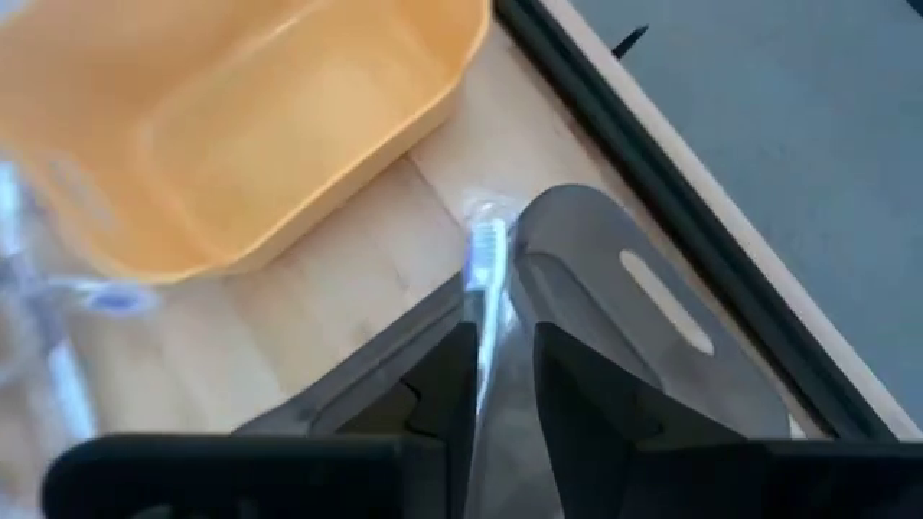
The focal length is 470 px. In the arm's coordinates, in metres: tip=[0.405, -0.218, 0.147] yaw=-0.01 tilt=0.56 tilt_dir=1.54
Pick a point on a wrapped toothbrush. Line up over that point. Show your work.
Wrapped toothbrush: pixel (485, 289)
Where the gripper would land: (478, 349)
Gap right in the picture ≈ 0.000 m
Gap up in the picture ≈ 0.025 m
Picture right, in the arm's axes = (cos(yaw), sin(yaw)) = (cos(-0.01), sin(-0.01)) = (1.000, -0.010)
Picture up, in the arm's axes = (-sin(yaw), cos(yaw)) = (0.010, 1.000)
Move = gap right * picture right + gap up * picture up = 0.000 * (1.000, -0.010) + 0.025 * (0.010, 1.000) = (0.000, 0.025) m
Goal = tip + move = (0.405, -0.218) + (0.000, 0.025) = (0.405, -0.193) m
Distance to move = sqrt(0.000^2 + 0.025^2) = 0.025 m
Lined up already (within 0.02 m)? 0.025 >= 0.02, so no
